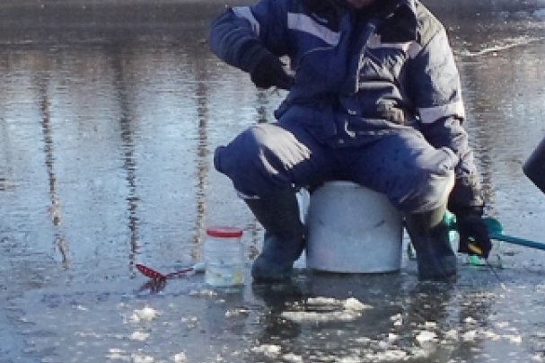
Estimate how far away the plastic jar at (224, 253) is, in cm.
441.4
